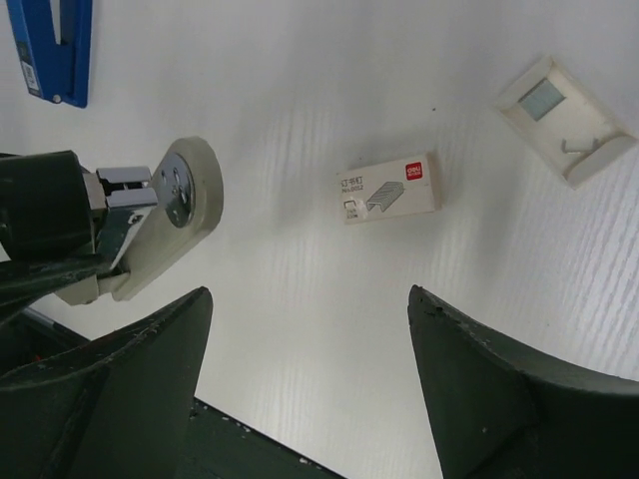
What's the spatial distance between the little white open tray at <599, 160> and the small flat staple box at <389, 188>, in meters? 0.096m
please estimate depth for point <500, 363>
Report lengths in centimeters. 8.0cm
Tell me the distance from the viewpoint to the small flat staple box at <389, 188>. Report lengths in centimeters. 20.9cm
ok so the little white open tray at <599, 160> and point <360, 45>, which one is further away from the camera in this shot point <360, 45>
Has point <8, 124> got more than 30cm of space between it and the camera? yes
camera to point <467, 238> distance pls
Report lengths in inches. 8.3in
